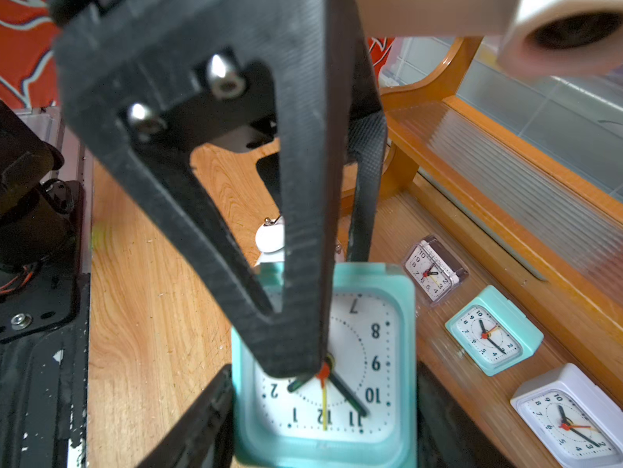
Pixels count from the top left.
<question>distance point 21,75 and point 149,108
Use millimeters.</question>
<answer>Roughly 627 millimeters in a straight line.</answer>
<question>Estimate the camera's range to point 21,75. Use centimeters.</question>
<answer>The camera is 44.6 centimeters from point 21,75.</answer>
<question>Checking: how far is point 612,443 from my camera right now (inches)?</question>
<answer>The camera is 7.4 inches from point 612,443.</answer>
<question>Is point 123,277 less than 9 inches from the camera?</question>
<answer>No</answer>
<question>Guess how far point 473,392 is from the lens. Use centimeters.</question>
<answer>It's roughly 26.8 centimeters from the lens.</answer>
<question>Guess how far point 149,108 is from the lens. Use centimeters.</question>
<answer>Around 5.6 centimeters.</answer>
